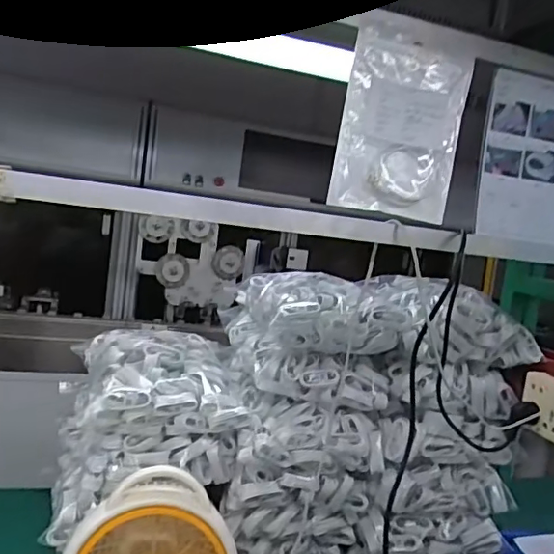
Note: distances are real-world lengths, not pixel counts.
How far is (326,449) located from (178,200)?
72.2 centimetres

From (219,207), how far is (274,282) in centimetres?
47.7

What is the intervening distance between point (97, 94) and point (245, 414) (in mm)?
1670

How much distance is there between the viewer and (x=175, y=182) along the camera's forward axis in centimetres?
222.6

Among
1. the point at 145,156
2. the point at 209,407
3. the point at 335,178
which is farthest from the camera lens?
the point at 145,156

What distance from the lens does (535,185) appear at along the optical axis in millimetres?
720

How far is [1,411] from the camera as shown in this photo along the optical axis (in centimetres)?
214.5

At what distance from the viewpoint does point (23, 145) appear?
6.974ft

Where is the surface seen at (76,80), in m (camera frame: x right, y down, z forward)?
(-0.752, -0.737, 2.107)

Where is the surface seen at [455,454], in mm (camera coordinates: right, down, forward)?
(287, 286, 906)

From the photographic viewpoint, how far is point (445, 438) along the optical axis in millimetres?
898

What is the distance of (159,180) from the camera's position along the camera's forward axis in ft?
7.214

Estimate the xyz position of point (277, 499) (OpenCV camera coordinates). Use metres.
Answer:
(0.001, 0.343, 0.865)

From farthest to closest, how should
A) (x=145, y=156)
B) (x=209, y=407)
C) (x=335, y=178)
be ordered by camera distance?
(x=145, y=156) → (x=209, y=407) → (x=335, y=178)

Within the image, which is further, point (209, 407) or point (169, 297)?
point (169, 297)

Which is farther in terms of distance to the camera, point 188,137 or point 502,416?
point 188,137

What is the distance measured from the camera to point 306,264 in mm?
2446

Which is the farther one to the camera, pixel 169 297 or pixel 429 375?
pixel 169 297

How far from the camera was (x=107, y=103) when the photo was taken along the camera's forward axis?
6.976ft

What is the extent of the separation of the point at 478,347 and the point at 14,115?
1.894 metres

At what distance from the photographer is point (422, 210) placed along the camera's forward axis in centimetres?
67.1

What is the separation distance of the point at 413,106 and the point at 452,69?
0.065 m

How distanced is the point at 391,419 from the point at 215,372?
0.301m
